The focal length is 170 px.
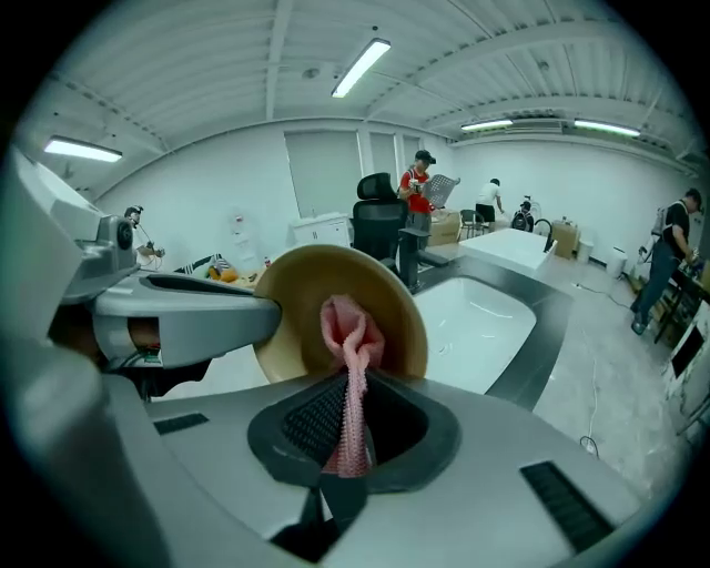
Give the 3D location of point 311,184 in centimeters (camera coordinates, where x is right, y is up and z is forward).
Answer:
(-90.8, 191.6, 284.2)

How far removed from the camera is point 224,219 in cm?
233.1

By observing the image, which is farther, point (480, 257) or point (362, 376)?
point (480, 257)

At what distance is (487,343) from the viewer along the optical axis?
397 millimetres

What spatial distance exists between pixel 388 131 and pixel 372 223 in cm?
357.5

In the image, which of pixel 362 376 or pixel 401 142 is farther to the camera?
pixel 401 142

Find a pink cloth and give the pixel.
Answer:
[345,334]

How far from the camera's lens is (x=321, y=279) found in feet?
0.390

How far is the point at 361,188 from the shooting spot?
1154 millimetres

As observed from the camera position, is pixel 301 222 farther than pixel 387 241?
Yes

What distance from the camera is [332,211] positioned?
3229mm

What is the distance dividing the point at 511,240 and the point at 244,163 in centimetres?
398.4

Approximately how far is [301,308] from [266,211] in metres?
3.257

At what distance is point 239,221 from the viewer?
2.317 m

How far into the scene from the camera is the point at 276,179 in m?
2.502

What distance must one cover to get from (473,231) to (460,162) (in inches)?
100.73

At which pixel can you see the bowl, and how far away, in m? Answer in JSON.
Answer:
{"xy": [305, 291], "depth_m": 0.122}

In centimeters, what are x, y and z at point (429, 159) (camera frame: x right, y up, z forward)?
(78.2, 138.8, 150.2)

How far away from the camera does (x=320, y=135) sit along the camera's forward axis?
8.290 feet
